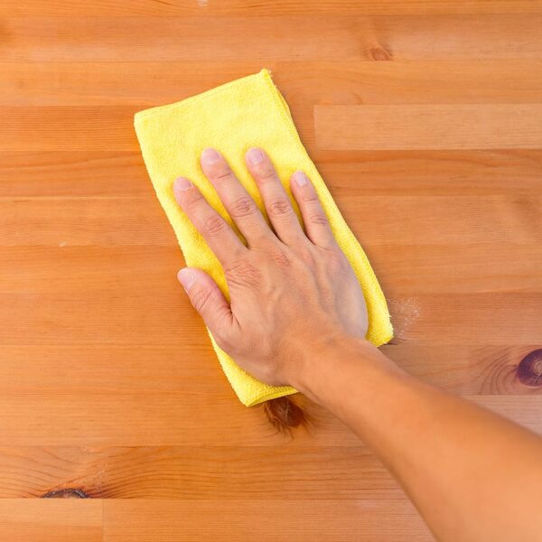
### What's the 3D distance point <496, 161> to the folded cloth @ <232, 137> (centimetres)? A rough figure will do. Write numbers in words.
twenty-two centimetres

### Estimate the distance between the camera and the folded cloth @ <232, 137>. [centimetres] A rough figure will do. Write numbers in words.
seventy centimetres

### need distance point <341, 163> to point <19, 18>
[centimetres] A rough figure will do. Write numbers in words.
twenty-nine centimetres

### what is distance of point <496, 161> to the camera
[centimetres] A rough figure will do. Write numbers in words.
seventy-one centimetres

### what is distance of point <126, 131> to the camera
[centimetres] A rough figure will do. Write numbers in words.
seventy centimetres

